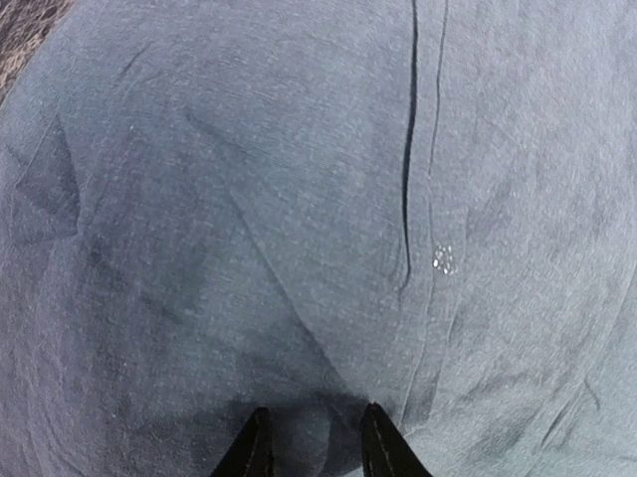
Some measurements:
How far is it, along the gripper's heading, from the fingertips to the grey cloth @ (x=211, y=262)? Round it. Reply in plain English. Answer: The gripper's remaining advance to be level with the grey cloth is 1 inch.
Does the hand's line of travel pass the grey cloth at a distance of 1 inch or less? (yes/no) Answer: no
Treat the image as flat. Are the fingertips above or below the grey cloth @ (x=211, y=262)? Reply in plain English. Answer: In the image, the fingertips are below the grey cloth @ (x=211, y=262).
